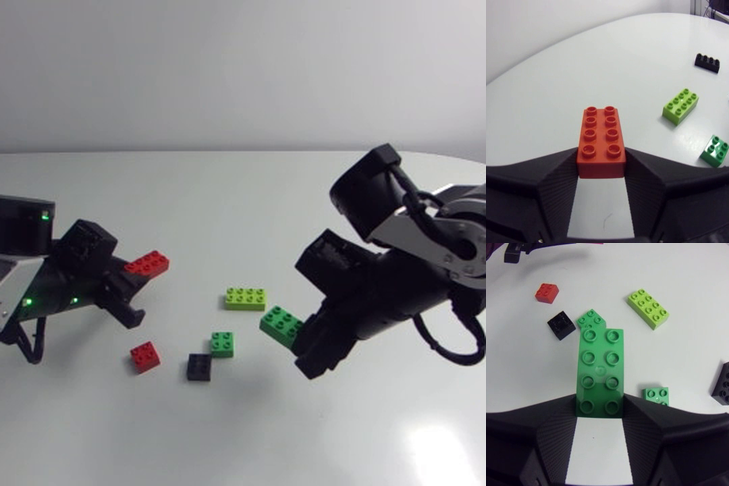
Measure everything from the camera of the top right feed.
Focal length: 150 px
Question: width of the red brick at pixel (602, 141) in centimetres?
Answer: 3

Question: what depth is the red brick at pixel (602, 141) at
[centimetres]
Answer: 11

